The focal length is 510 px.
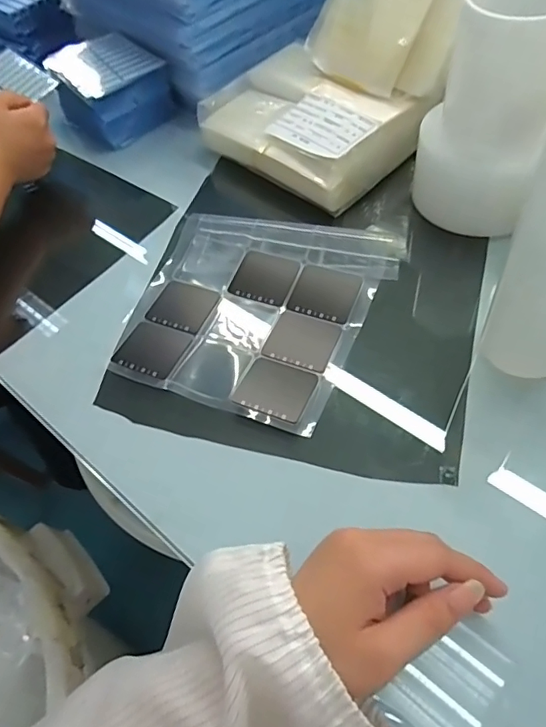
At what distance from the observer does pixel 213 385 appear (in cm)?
41.0

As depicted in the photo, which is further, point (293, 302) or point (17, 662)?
point (17, 662)

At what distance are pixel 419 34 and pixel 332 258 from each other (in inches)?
8.91

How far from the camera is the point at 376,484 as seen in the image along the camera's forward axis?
0.778 metres

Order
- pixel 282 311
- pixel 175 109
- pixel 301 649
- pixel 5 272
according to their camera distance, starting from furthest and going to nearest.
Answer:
1. pixel 175 109
2. pixel 5 272
3. pixel 282 311
4. pixel 301 649

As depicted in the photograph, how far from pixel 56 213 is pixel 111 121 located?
0.413ft

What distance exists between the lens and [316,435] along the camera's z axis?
39.0cm

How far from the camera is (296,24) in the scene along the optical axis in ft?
2.079

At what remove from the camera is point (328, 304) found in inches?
17.60

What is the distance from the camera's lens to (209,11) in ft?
1.775

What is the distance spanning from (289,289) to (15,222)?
0.334 m

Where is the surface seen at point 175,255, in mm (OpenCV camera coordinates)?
(-95, -105, 500)

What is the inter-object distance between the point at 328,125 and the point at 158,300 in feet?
0.789

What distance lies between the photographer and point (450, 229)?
504 millimetres

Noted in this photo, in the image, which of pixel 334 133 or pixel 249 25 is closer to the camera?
pixel 334 133

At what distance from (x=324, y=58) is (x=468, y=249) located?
0.252m

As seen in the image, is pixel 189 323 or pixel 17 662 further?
pixel 17 662

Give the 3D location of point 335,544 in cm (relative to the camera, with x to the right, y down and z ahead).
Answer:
(3.5, 10.0, 28.3)

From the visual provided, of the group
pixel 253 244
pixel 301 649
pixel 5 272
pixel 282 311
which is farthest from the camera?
pixel 5 272

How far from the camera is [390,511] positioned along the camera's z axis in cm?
77.4

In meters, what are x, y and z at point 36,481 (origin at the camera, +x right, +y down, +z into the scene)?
(-0.542, 0.271, 1.171)

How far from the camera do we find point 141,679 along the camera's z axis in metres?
0.294

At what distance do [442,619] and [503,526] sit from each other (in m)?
0.507
